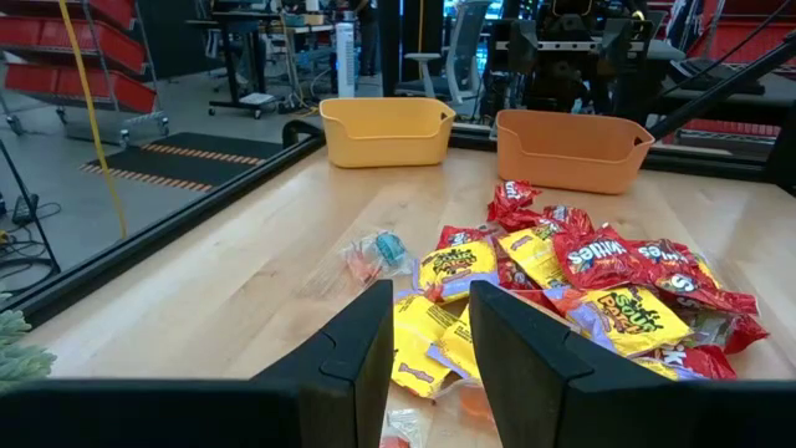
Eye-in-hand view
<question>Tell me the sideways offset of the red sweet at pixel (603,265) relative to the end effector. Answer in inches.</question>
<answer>About 5.7 inches right.</answer>
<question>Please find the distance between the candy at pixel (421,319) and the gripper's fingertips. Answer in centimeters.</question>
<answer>Around 19.5 centimeters to the candy at pixel (421,319).</answer>
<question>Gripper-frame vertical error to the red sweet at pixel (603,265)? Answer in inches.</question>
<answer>In the gripper frame, the vertical correction needed to align with the red sweet at pixel (603,265) is 3.1 inches down.</answer>
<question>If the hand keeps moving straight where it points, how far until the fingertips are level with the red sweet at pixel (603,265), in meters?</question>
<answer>Roughly 0.186 meters.</answer>
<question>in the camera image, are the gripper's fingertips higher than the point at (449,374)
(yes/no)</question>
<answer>Yes.</answer>
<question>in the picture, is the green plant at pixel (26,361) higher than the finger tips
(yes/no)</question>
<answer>No.</answer>
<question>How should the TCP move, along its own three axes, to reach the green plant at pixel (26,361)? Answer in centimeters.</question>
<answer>Move the gripper 17.2 centimeters left, 5.7 centimeters down and 4.5 centimeters forward.</answer>
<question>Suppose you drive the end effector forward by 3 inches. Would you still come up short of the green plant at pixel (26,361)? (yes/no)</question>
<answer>no</answer>
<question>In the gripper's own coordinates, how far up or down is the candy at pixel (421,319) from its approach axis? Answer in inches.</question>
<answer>For the arm to point straight at the candy at pixel (421,319), its up/down shift in the gripper's own frame is 4.3 inches down.</answer>
